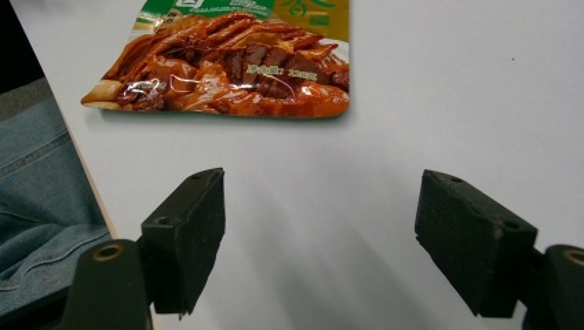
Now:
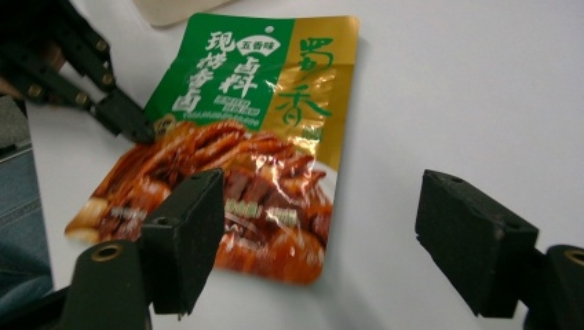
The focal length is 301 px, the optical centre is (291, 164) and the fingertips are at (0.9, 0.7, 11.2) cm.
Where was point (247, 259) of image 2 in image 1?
[275, 106]
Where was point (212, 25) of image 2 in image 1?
out of view
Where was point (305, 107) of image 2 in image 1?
[309, 2]
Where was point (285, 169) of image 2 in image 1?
[299, 43]
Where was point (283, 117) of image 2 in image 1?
[289, 10]
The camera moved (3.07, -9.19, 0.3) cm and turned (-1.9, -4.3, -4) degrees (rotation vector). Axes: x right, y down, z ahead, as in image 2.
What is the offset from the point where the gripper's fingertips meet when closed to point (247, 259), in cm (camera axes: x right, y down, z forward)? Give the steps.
In image 1: (275, 106)
Lens distortion: small
Corrected for the turn = (275, 106) rotated by (1.9, 4.3, 4) degrees = (302, 95)
Disparity in y = 95 − 259 = -164 px
Pixels from centre = 95 − 164 = -69 px
Depth = (focal length × move down − pixels from centre × move ahead) ÷ disparity = (301 × (-9.19) − (-69) × 0.3) ÷ (-164) = (-2766.19 − (-20.7)) ÷ (-164) = -2745.49 ÷ (-164) = 16.7 cm
Right of the camera = (x − centre x) × depth ÷ focal length = (247 − 291) × 16.7 ÷ 301 = -2.4 cm
Down from the camera = (y − centre y) × depth ÷ focal length = (259 − 164) × 16.7 ÷ 301 = 5.3 cm
Offset = (right, down, depth) − fingertips = (-2.4, 5.3, 16.7) − (0.9, 0.7, 11.2) = (-3.3, 4.6, 5.5) cm
Between the fingers? no
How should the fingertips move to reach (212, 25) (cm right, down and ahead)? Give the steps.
In image 1: out of view, so can't triangulate
Depth by eye ≈ 29.0 cm
Right of the camera ≈ -7.7 cm
Down from the camera ≈ -13.6 cm
Offset = (right, down, depth) − fingertips = (-7.7, -13.6, 29.0) − (0.9, 0.7, 11.2) = (-8.6, -14.3, 17.8) cm
Between the fingers? no
